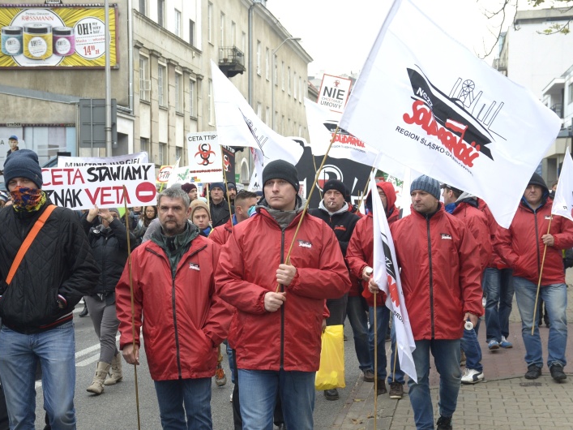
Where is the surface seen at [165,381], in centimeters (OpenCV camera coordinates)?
(-75, 103, 524)

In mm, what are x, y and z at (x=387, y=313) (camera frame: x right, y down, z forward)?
(992, 964, 8276)

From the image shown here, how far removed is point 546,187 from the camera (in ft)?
27.4

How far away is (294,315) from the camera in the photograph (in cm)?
488

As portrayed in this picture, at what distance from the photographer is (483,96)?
5511 mm

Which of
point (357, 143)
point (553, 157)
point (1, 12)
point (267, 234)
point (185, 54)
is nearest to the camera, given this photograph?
point (267, 234)

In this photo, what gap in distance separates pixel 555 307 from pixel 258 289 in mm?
4337

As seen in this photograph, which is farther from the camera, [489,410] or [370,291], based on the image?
[489,410]

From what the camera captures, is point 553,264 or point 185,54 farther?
point 185,54

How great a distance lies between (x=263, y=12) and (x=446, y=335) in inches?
1968

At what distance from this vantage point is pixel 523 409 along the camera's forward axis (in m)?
7.05

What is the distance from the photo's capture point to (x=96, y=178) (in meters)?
7.19

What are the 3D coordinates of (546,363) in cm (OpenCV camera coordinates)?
(272, 156, 885)

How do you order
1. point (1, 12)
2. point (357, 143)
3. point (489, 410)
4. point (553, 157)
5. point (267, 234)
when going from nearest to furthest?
1. point (267, 234)
2. point (489, 410)
3. point (357, 143)
4. point (1, 12)
5. point (553, 157)

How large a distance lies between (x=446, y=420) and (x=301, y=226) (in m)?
2.23

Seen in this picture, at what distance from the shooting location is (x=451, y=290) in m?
6.01

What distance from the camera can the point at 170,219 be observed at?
5393 millimetres

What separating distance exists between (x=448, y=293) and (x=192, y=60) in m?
35.3

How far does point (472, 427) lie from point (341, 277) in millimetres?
2309

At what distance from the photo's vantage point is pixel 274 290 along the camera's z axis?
4.88m

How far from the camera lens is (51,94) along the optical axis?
103 feet

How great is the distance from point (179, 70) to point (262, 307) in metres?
34.3

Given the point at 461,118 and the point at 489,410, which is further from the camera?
the point at 489,410
